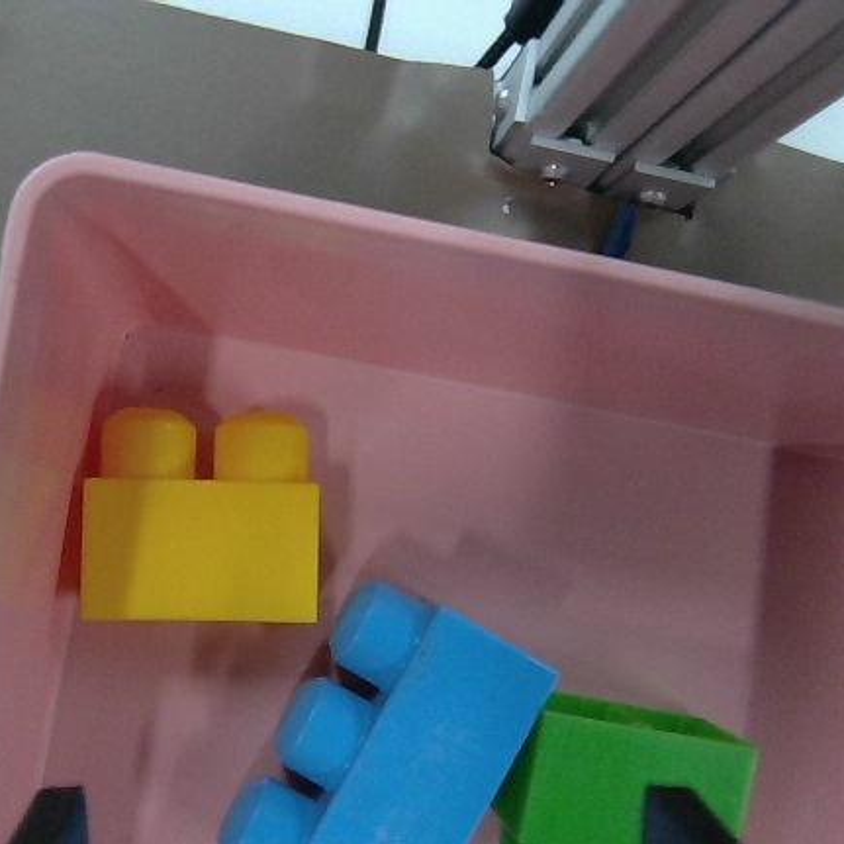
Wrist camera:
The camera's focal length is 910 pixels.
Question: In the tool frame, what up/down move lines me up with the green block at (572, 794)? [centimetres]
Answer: Down 3.9 cm.

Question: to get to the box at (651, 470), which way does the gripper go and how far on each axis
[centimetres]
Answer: Right 9.8 cm, up 4.4 cm, forward 13.5 cm.

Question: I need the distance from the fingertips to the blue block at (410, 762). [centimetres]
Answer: About 8.7 cm.

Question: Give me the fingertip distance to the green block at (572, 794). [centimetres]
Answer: About 10.9 cm.

